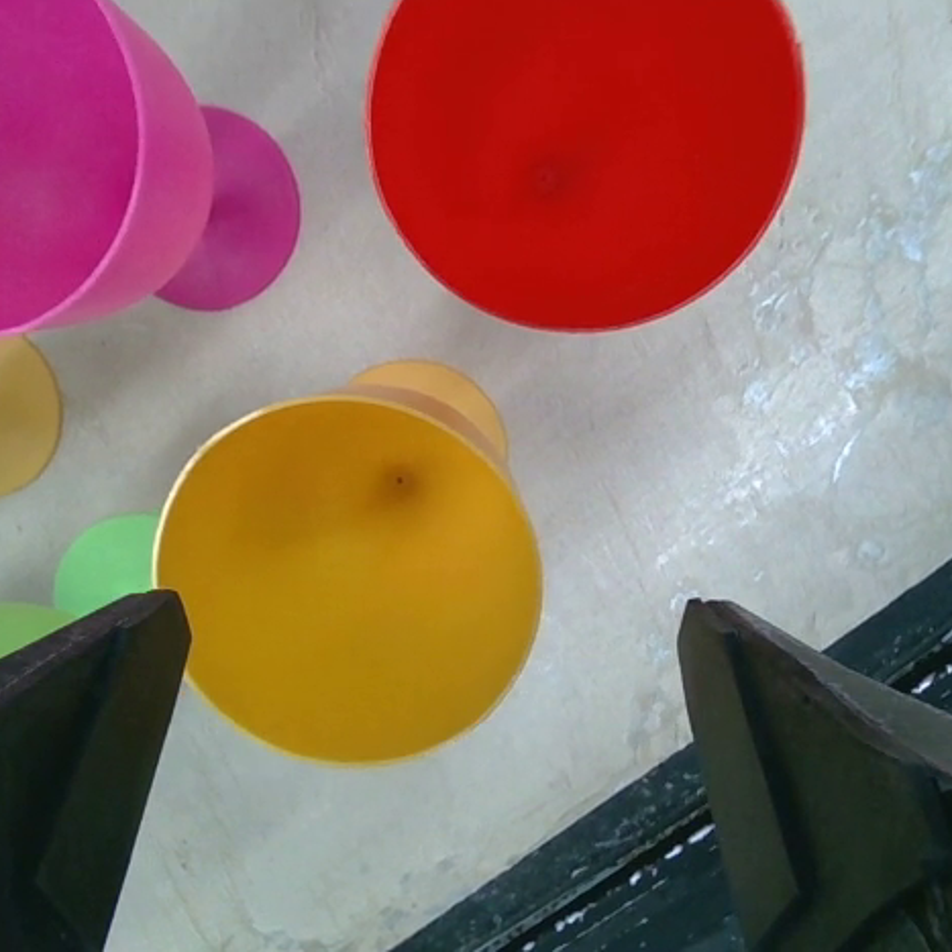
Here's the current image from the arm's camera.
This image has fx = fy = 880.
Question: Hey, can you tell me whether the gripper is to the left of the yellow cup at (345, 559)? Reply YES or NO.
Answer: NO

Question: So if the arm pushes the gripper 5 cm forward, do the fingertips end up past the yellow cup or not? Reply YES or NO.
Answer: NO

